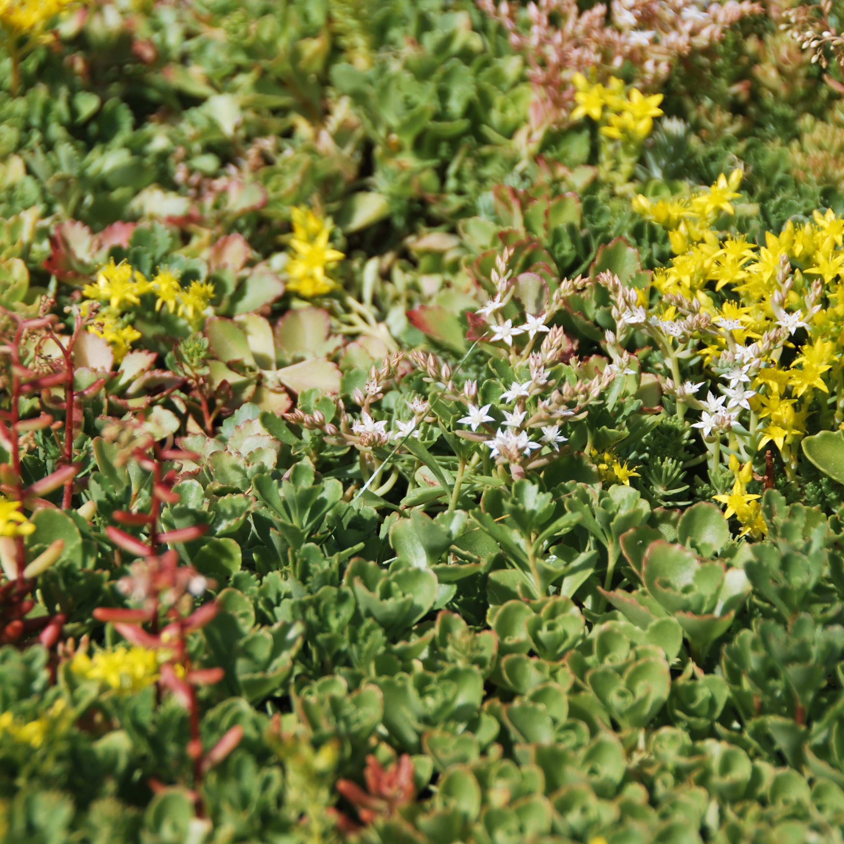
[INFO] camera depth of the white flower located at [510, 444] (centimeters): 35.9
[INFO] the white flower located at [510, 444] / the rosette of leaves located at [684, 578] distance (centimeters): 5.9
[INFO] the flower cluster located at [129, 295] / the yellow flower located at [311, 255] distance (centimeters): 8.3
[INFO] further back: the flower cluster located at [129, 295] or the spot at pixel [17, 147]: spot at pixel [17, 147]
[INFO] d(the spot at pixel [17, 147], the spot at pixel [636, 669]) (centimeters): 34.5
